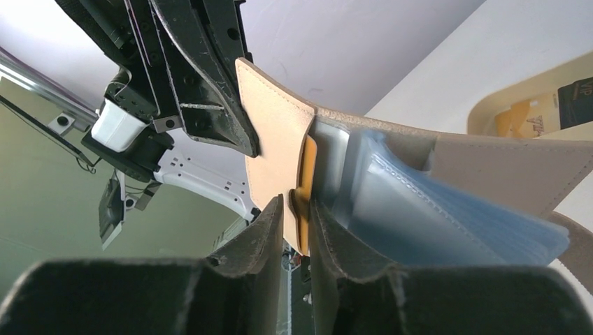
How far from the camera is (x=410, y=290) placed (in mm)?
31

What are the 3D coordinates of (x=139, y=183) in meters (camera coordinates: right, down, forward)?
(-0.430, 0.044, 0.808)

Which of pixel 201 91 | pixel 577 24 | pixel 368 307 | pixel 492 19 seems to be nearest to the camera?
pixel 368 307

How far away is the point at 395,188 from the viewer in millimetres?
102

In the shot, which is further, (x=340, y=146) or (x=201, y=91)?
(x=201, y=91)

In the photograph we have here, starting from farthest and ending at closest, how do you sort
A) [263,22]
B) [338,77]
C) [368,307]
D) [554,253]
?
[338,77], [263,22], [554,253], [368,307]

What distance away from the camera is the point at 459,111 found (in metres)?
0.501

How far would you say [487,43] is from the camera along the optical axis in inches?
21.00

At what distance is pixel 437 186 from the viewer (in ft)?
0.313

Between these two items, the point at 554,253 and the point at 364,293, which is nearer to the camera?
the point at 364,293

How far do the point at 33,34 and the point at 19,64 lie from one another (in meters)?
0.090

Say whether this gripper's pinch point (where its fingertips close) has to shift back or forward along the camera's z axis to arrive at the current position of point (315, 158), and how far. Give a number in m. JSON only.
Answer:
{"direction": "back", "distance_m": 0.030}

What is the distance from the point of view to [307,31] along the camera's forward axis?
2.277 feet

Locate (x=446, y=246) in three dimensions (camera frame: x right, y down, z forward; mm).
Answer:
(48, 26, 99)

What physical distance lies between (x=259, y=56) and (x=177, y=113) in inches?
21.93

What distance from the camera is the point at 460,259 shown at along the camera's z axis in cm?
9.8

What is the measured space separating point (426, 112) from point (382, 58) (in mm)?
234

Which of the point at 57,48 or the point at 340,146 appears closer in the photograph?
the point at 340,146

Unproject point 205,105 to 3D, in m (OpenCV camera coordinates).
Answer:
(-0.060, -0.040, 0.194)

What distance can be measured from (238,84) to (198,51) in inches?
1.24

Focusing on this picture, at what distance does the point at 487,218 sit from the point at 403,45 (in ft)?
2.361

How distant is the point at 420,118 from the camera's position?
57.0cm

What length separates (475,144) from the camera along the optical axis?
110mm

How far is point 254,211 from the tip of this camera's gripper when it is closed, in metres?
0.423

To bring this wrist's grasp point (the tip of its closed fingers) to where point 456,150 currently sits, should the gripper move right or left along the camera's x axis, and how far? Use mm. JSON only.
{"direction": "right", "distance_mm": 59}

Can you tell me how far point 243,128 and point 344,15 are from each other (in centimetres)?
62.4

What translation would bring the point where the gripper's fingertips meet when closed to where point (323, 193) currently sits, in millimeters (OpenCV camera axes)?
(12, -6, -21)
